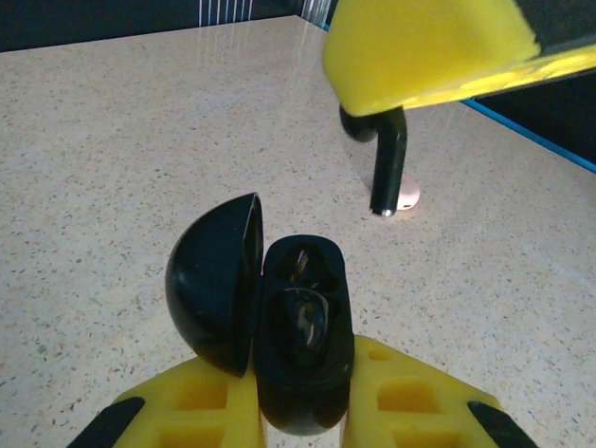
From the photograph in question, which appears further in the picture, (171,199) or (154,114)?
(154,114)

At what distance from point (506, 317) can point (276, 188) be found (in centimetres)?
22.7

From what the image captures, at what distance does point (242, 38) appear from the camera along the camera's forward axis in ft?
1.920

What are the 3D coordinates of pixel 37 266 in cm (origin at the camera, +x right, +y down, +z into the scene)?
(-17.1, 2.8, 24.0)

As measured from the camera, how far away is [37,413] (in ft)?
0.608

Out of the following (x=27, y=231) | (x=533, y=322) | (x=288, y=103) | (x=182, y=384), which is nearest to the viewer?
(x=182, y=384)

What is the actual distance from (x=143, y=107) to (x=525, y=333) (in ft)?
1.376

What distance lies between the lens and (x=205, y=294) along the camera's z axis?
0.207ft

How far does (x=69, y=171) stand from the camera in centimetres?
30.4

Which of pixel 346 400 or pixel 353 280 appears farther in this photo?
pixel 353 280

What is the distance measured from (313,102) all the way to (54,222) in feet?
1.108

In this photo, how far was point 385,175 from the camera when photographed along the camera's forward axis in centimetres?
8.1

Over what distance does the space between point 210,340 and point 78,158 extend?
31.9 centimetres

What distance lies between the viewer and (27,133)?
12.77 inches

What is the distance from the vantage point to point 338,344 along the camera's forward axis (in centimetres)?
7.1

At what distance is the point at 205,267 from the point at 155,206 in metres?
0.253

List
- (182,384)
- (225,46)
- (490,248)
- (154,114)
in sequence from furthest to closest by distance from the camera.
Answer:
1. (225,46)
2. (154,114)
3. (490,248)
4. (182,384)

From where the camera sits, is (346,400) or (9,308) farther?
(9,308)

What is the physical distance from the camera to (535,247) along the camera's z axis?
378mm

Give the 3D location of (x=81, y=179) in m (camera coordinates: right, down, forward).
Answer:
(-0.178, -0.036, 0.300)

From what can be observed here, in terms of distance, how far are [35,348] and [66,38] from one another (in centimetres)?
40.7

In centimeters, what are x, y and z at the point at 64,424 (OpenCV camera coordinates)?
(-11.8, 10.1, 18.5)

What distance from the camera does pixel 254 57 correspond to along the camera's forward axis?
54.7cm
